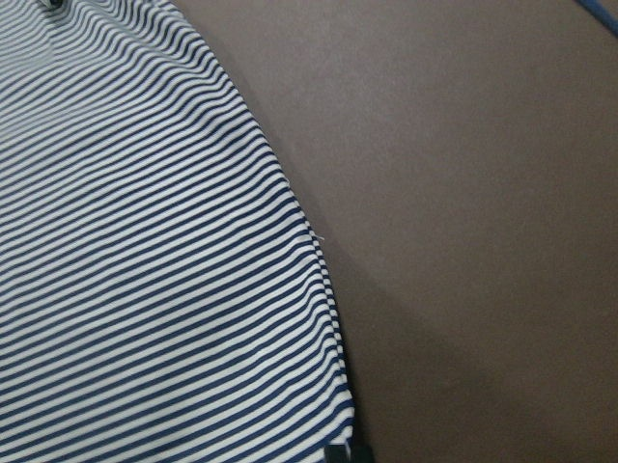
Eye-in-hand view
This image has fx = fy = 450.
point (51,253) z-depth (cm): 26
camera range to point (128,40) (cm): 30
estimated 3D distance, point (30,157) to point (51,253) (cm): 7
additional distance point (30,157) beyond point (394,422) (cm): 7
